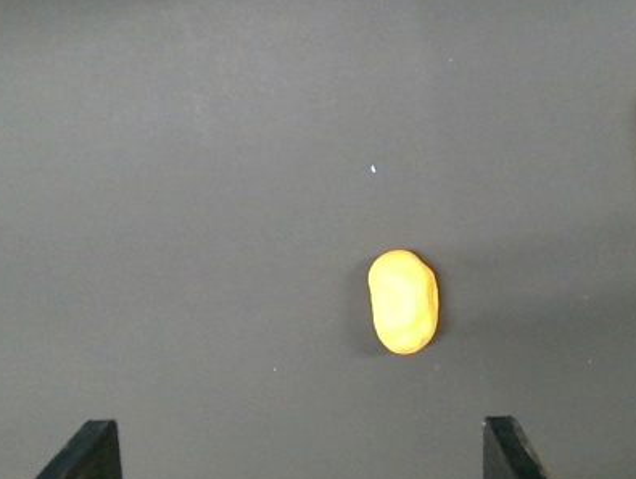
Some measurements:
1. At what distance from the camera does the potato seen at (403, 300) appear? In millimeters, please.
549 millimetres
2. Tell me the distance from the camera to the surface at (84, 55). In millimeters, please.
588 millimetres
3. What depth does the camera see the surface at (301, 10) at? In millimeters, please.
562 millimetres
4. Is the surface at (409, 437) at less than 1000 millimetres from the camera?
yes
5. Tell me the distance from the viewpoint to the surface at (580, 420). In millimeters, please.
607 millimetres
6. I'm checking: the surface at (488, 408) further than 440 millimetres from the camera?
yes
